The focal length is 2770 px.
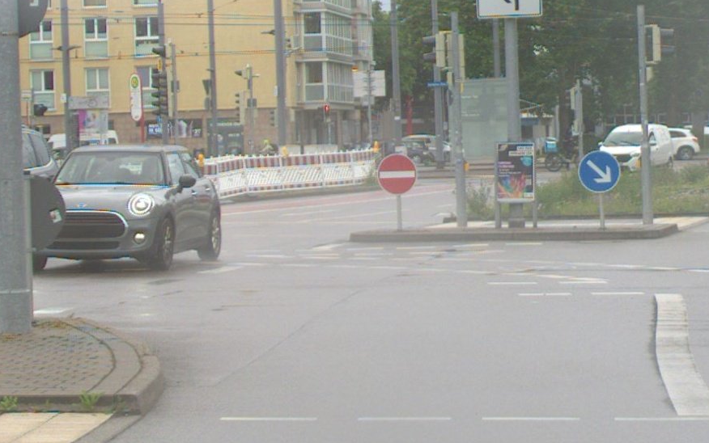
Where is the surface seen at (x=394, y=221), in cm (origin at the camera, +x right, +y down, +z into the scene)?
(57, 0, 4001)

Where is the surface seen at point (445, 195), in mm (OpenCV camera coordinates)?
(1319, -379, 40231)

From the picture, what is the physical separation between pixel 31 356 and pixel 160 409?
2.95 m

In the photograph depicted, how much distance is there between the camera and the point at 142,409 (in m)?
15.2

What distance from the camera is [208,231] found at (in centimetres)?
3264

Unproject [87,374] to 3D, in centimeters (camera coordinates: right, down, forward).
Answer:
(-160, 91, 1667)

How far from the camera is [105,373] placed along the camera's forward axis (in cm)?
1670

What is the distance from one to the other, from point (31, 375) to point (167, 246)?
15366 mm

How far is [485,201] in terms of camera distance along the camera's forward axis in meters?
45.0

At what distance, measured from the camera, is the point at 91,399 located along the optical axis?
49.9 ft

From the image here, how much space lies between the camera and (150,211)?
32.1 metres

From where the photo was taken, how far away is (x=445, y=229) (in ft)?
130

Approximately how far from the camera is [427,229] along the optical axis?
130 ft

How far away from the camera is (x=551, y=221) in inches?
1570
